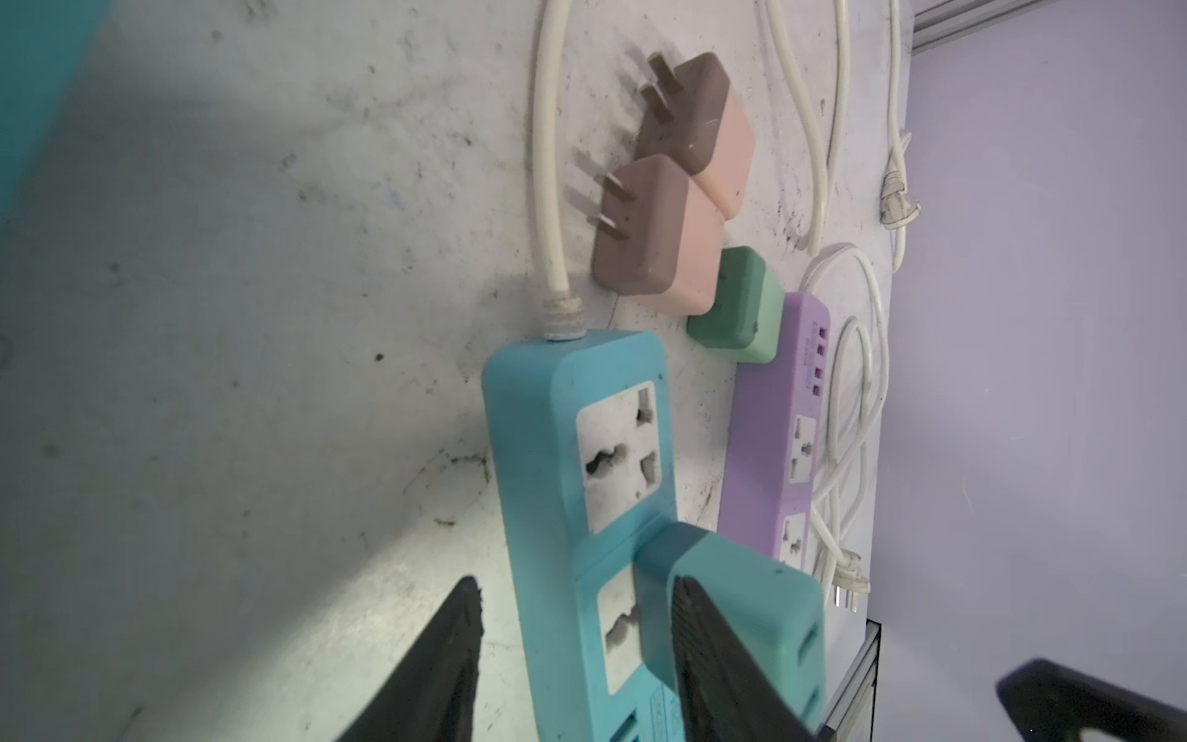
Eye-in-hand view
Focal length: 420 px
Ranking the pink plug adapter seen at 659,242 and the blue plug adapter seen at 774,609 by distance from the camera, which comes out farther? The pink plug adapter
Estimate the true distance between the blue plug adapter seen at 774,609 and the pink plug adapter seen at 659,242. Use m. 0.101m
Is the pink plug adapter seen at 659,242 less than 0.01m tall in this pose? No
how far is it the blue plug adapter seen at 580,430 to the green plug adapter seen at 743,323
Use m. 0.104m
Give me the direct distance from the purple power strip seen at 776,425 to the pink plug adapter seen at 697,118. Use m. 0.141m
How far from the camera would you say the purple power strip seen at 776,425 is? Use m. 0.213m
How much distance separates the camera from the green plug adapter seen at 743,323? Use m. 0.180m
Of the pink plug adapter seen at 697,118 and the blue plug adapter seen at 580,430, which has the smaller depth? The blue plug adapter
